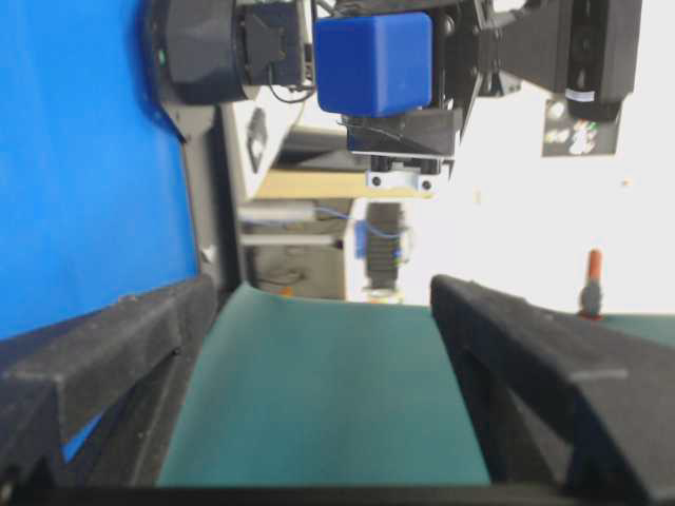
Looking at this photo, is the spot at pixel x=75, y=172 or the spot at pixel x=325, y=98 farther from where the picture was taken?
The spot at pixel x=75, y=172
I want the one farther from the camera, the spot at pixel x=291, y=187 or the held block at x=375, y=62.
The spot at pixel x=291, y=187
Determine the additional camera distance of the spot at pixel x=643, y=120 over the spot at pixel x=218, y=21. Use meters.
Approx. 1.82 m
Depth estimate for the spot at pixel x=525, y=155, please. Use meters.
Approx. 2.58 m
Find the distance between the spot at pixel x=393, y=266 and the camera. Use meters.
Approx. 2.29 m
